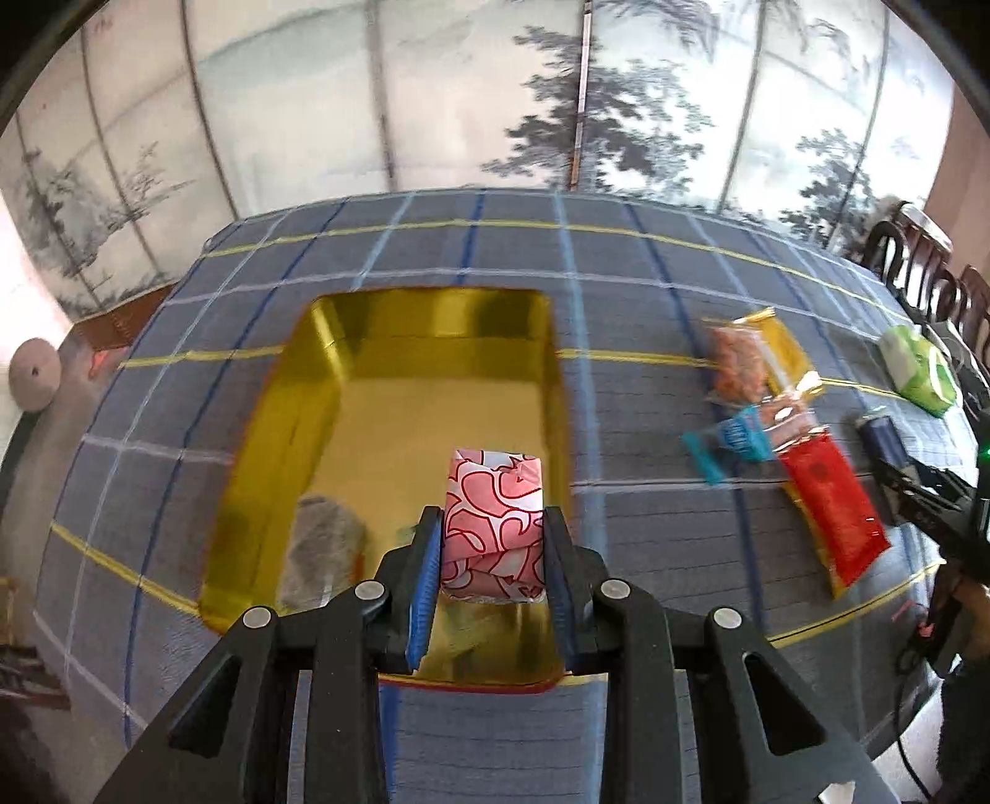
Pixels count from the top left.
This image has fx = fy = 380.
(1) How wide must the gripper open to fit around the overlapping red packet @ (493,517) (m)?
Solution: The true width of the overlapping red packet @ (493,517) is 0.029 m.
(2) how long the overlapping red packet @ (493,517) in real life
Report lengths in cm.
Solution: The maximum extent of the overlapping red packet @ (493,517) is roughly 4.7 cm.
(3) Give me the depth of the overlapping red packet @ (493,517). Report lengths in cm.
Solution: The range from the camera to the overlapping red packet @ (493,517) is 11.0 cm.
